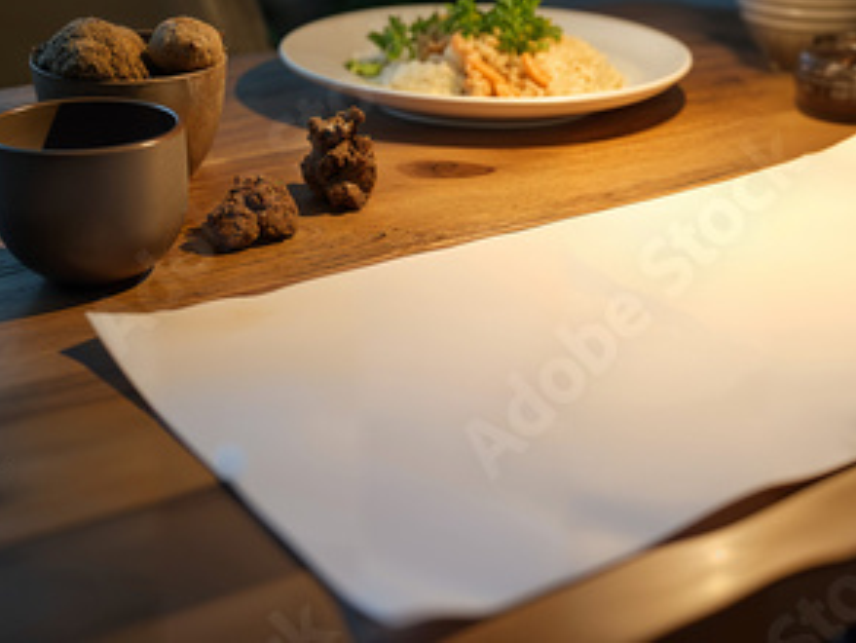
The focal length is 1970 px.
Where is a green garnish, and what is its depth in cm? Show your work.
Location: (468, 24)
Edges: (346, 62), (541, 16)
Apparent size = √((541 - 346)² + (62 - 16)²) = 200 px
True size ≈ 12.7 cm
Distance = focal length × true size / apparent size = 1970 × 12.7 / 200 = 125.1 cm
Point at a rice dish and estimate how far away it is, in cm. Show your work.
Location: (503, 71)
Edges: (375, 80), (617, 71)
Apparent size = √((617 - 375)² + (80 - 71)²) = 242 px
True size ≈ 15.2 cm
Distance = focal length × true size / apparent size = 1970 × 15.2 / 242 = 123.7 cm
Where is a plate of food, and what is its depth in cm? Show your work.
Location: (486, 59)
Edges: (281, 54), (690, 62)
Apparent size = √((690 - 281)² + (62 - 54)²) = 409 px
True size ≈ 26.1 cm
Distance = focal length × true size / apparent size = 1970 × 26.1 / 409 = 125.7 cm
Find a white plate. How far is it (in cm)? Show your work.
Location: (597, 30)
Edges: (281, 56), (688, 71)
Apparent size = √((688 - 281)² + (71 - 56)²) = 407 px
True size ≈ 27.4 cm
Distance = focal length × true size / apparent size = 1970 × 27.4 / 407 = 132.6 cm
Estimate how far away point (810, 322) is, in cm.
97.5
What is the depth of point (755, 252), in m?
1.048
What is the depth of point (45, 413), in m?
0.890
